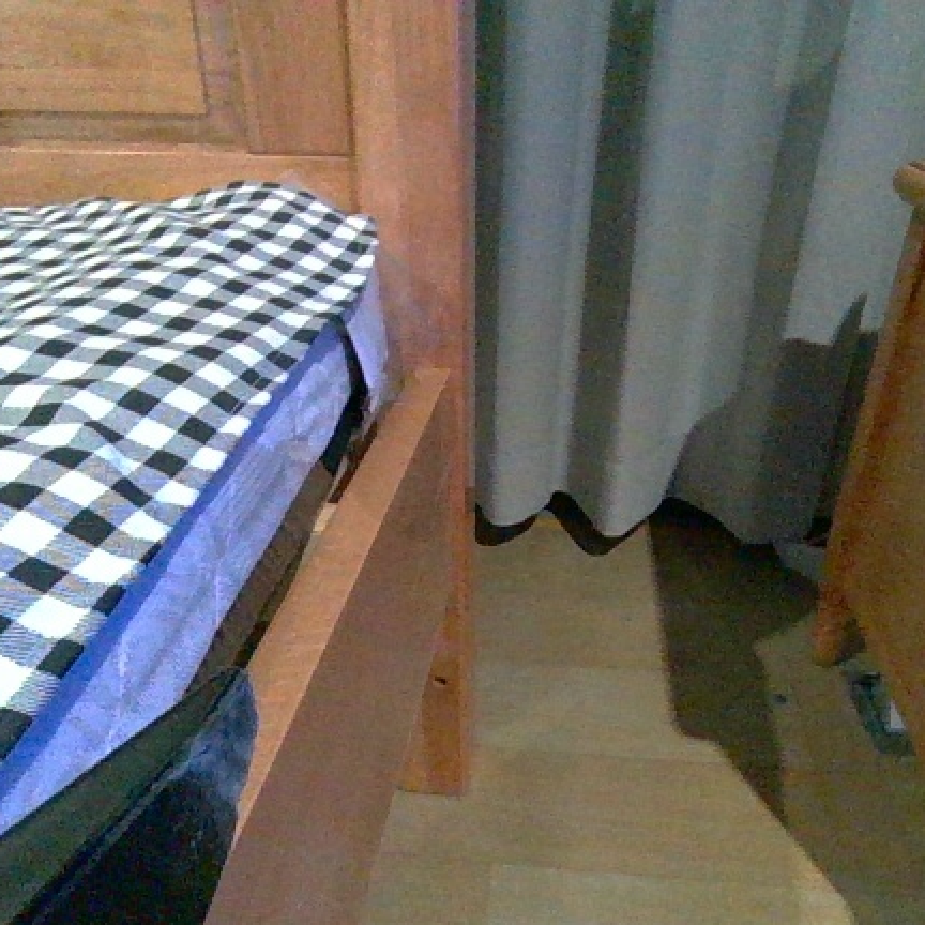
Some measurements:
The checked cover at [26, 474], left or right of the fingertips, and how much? Left 13.7cm.
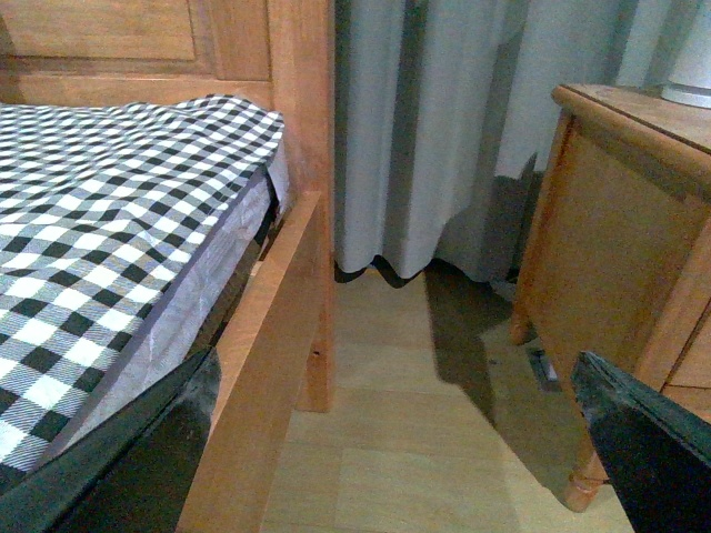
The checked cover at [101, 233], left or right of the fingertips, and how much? Left 14.2cm.
